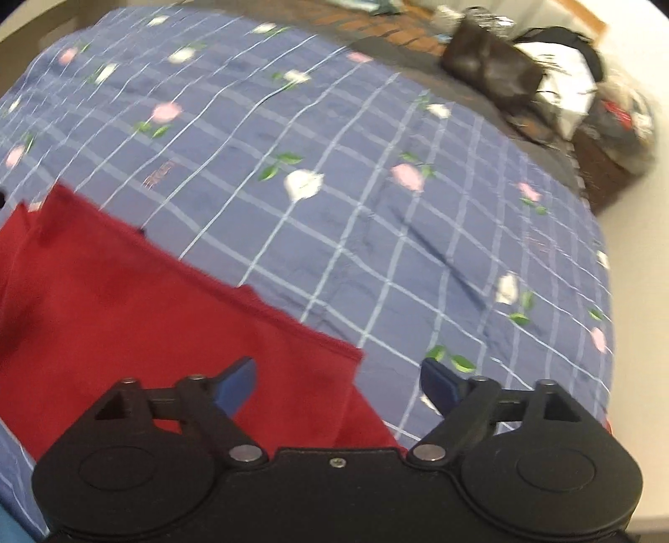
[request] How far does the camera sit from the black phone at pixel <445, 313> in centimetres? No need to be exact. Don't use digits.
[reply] Black phone not visible
[request] Where in the image can you see a dark bag?
[reply] <493, 71>
